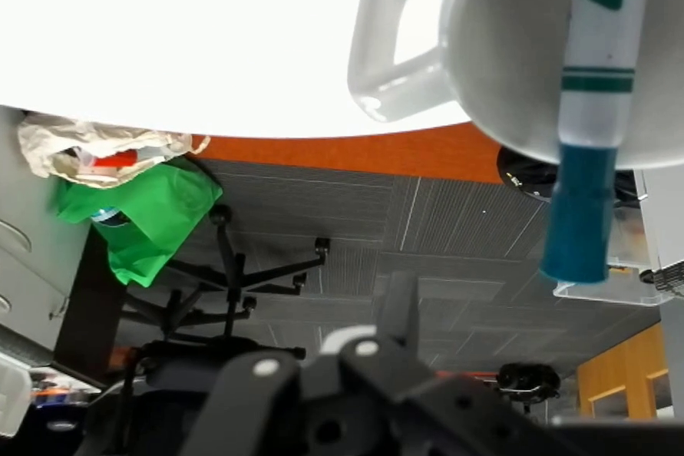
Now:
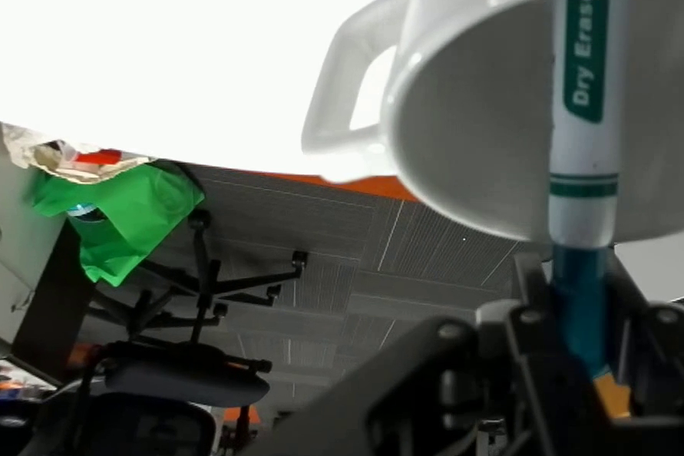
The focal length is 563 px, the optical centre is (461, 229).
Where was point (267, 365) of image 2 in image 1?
[301, 351]
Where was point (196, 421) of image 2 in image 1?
hidden
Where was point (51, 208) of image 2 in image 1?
[75, 215]
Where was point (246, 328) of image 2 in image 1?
[276, 318]
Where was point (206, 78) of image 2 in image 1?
[222, 37]
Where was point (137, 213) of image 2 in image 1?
[159, 212]
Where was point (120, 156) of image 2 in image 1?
[136, 157]
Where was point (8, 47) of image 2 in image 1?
[15, 22]
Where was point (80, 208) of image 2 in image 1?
[103, 213]
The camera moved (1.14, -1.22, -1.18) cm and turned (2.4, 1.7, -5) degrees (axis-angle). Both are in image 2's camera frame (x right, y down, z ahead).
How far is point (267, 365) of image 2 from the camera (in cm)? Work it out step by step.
Match in image 1: (301, 351)
Lens distortion: small
Corrected for the turn = (301, 351) rotated by (-2.4, -1.7, 5) degrees = (270, 362)
Shift in x = 270 - 267 = 3 px, too small to triangulate
Estimated depth ≈ 212.2 cm
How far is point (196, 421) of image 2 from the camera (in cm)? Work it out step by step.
Match in image 1: hidden, so can't triangulate
Estimated depth ≈ 230.5 cm
